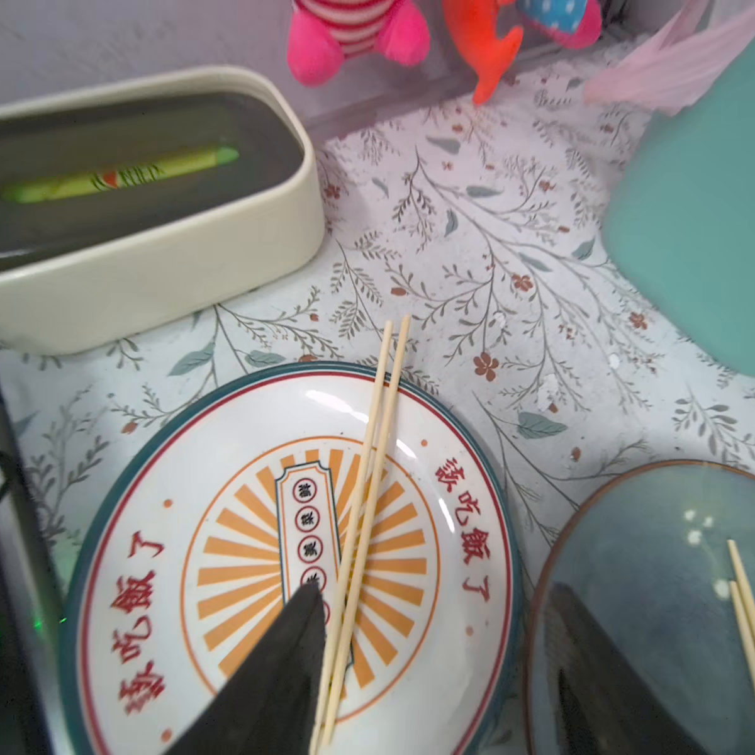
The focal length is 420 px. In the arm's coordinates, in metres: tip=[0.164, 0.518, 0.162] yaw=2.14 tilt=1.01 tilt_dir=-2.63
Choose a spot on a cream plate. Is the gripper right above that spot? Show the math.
Cream plate: pixel (219, 525)
Going straight down, the gripper lands at: (412, 628)
Offset right in the picture ≈ -0.100 m
Offset up in the picture ≈ 0.041 m
Picture right, in the arm's axes = (cos(yaw), sin(yaw)) = (cos(2.14), sin(2.14)) = (-0.539, 0.842)
Picture up, in the arm's axes = (-sin(yaw), cos(yaw)) = (-0.842, -0.539)
Move = offset right · picture right + offset up · picture up = -0.100 · (-0.539, 0.842) + 0.041 · (-0.842, -0.539) = (0.019, -0.106) m
Target = tip + move = (0.164, 0.518) + (0.019, -0.106) = (0.183, 0.412) m
Length of the move = √(0.019² + (-0.106)²) = 0.108 m
Lined up (within 0.02 m)? 0.108 ≥ 0.02, so no
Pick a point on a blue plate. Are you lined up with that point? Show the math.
Blue plate: pixel (638, 554)
Going straight down, the gripper lands at: (412, 628)
Offset right in the picture ≈ 0.120 m
Offset up in the picture ≈ 0.034 m
Picture right, in the arm's axes = (cos(yaw), sin(yaw)) = (cos(2.14), sin(2.14)) = (-0.539, 0.842)
Picture up, in the arm's axes = (-sin(yaw), cos(yaw)) = (-0.842, -0.539)
Move = offset right · picture right + offset up · picture up = 0.120 · (-0.539, 0.842) + 0.034 · (-0.842, -0.539) = (-0.093, 0.083) m
Target = tip + move = (0.164, 0.518) + (-0.093, 0.083) = (0.071, 0.601) m
Length of the move = √((-0.093)² + 0.083²) = 0.125 m
Lined up (within 0.02 m)? 0.125 ≥ 0.02, so no
